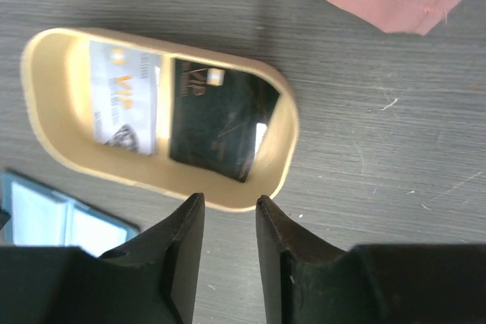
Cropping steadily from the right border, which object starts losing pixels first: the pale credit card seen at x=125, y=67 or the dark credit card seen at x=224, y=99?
the dark credit card
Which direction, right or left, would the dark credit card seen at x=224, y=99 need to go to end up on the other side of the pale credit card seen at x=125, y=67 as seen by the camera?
left
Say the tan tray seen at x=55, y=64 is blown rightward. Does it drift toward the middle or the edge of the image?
the middle
